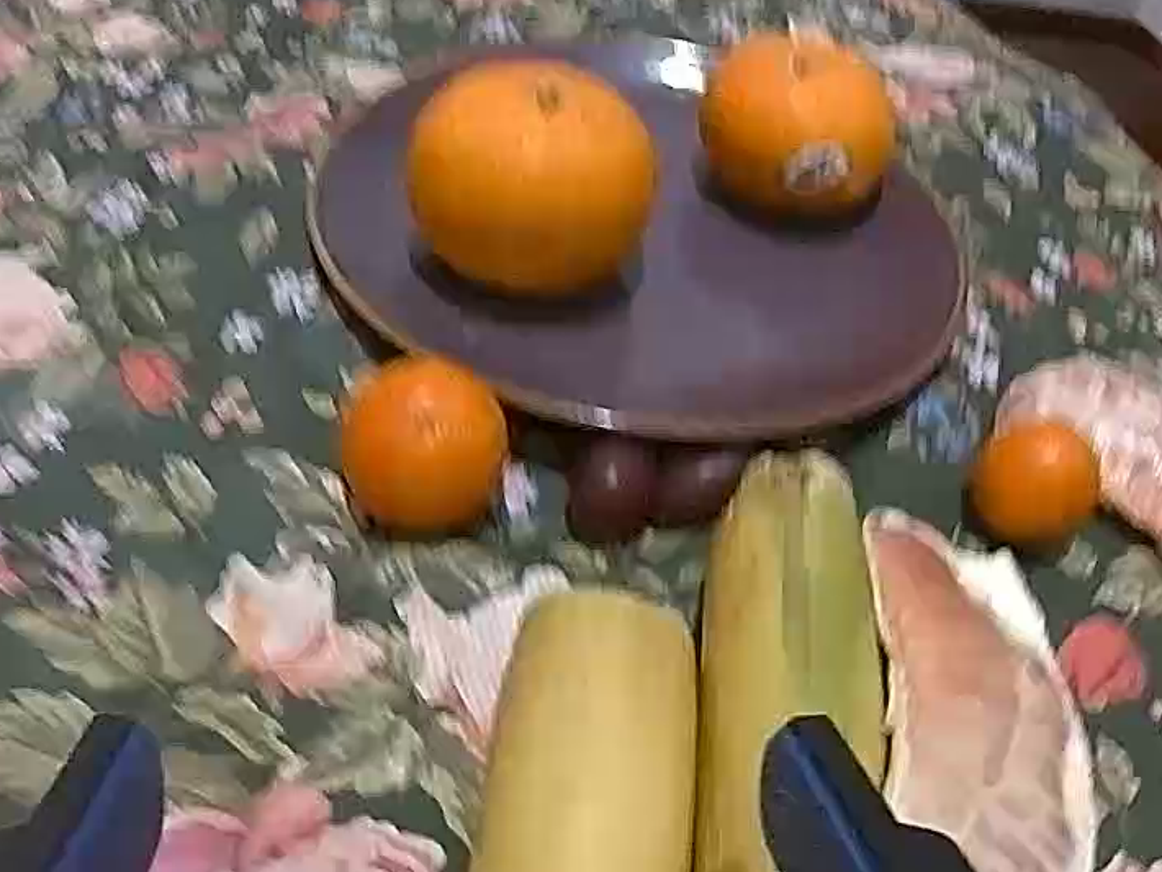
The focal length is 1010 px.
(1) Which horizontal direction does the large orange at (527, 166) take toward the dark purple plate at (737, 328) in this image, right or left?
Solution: Right.
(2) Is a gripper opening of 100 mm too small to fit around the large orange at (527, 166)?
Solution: No.
